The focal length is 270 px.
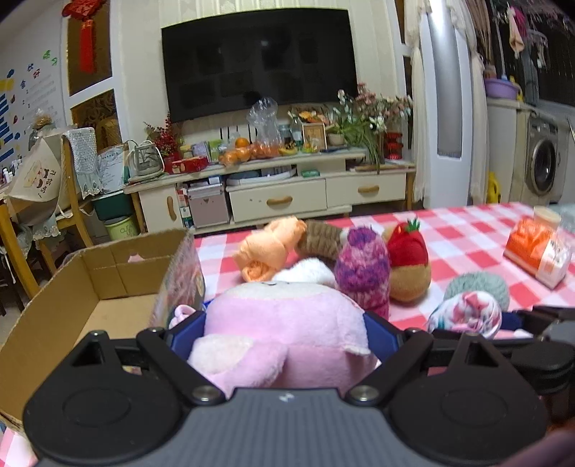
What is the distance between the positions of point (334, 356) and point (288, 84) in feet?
5.17

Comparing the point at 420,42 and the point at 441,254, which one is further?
the point at 420,42

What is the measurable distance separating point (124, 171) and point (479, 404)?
1774 mm

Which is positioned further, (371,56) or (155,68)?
(371,56)

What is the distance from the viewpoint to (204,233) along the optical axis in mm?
1433

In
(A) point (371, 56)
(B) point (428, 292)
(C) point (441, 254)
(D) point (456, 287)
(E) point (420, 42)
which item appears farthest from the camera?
(A) point (371, 56)

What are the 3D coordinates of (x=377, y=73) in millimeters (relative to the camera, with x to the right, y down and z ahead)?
(576, -1124, 1359)

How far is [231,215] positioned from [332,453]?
4.687 feet

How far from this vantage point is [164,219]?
1371 millimetres

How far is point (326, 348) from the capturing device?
104mm

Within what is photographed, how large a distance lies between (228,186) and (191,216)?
0.845ft

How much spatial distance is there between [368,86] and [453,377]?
5.825 feet

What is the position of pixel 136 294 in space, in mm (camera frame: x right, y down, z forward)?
(-233, 68, 364)

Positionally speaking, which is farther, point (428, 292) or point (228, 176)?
point (228, 176)

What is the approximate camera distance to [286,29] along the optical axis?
115.1cm

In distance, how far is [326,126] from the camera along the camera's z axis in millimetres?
1456

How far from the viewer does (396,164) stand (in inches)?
55.86

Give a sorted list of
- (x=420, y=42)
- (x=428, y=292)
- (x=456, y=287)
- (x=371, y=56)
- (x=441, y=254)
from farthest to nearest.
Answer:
1. (x=371, y=56)
2. (x=420, y=42)
3. (x=441, y=254)
4. (x=428, y=292)
5. (x=456, y=287)

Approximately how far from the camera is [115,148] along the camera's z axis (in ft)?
4.40

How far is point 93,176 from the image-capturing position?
1.22m

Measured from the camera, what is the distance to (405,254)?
0.28 metres

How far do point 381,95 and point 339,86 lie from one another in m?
0.31

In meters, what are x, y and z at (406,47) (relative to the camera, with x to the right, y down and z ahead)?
(0.787, -1.331, 1.241)
